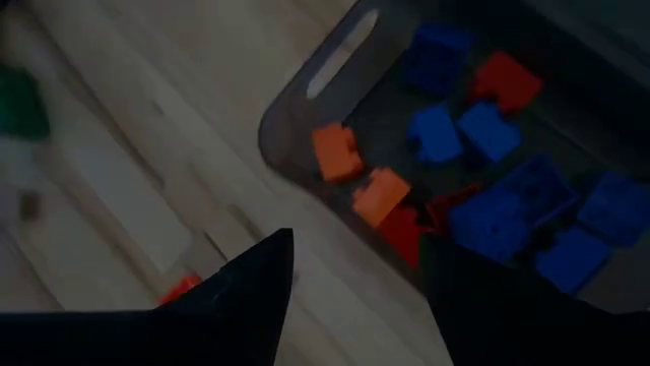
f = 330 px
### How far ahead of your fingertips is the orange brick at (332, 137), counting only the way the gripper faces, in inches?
4 inches

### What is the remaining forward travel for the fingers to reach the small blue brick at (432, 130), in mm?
91 millimeters

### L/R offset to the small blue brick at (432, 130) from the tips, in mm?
Right by 49 millimeters

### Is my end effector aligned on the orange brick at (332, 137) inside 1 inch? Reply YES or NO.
YES

